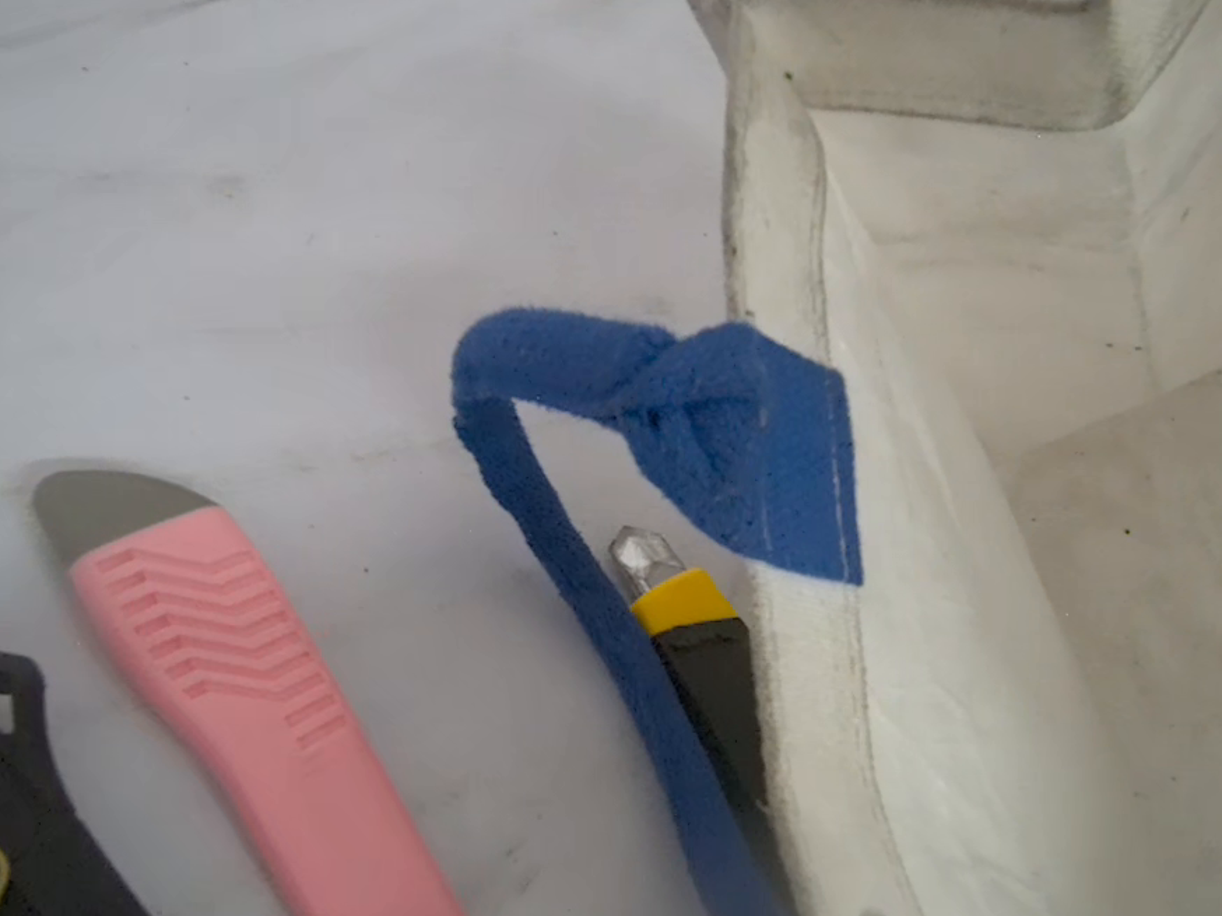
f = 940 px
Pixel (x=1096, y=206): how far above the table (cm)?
14.2 cm.
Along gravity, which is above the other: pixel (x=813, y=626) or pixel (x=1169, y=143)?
Pixel (x=1169, y=143).
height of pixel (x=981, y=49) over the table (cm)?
15.4 cm.
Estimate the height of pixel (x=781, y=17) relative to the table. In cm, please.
14.5 cm.
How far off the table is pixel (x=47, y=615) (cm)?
0.0 cm.
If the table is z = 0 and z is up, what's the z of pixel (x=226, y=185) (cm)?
0.0 cm.
